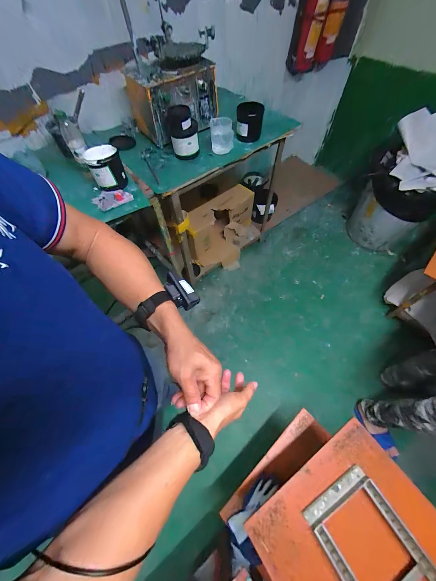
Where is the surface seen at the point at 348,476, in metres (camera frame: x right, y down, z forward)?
(0.359, 0.512, 0.608)

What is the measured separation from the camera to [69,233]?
0.33 meters

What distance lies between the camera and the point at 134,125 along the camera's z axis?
3.684 ft

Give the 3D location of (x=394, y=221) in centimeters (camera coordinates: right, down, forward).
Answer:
(124.6, -48.7, 156.0)

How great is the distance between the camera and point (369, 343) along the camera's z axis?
1.43 meters

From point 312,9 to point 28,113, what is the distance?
1869 mm

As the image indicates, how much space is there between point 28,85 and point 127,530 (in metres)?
1.44

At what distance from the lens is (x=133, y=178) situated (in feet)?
2.97

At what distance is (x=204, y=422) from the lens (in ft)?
1.06

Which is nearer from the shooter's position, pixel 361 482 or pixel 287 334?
pixel 361 482

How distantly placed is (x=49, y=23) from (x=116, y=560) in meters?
1.45

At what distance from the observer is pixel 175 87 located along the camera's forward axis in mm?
897

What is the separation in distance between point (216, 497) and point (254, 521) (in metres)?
0.59

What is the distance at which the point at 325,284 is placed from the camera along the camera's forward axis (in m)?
1.64

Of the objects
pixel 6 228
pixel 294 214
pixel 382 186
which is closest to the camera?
pixel 6 228

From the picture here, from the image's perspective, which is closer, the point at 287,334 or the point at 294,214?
the point at 287,334

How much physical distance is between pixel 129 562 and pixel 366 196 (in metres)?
2.00

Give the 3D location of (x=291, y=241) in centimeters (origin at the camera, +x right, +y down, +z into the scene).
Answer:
(61.6, -40.9, 184.8)

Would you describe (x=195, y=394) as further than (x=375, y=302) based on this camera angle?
No

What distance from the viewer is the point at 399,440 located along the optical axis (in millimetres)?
1261

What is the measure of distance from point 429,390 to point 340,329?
529 mm

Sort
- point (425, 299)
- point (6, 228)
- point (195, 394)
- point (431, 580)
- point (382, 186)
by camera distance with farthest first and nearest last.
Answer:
point (382, 186) → point (425, 299) → point (431, 580) → point (195, 394) → point (6, 228)

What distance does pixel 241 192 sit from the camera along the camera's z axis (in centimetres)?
158.8
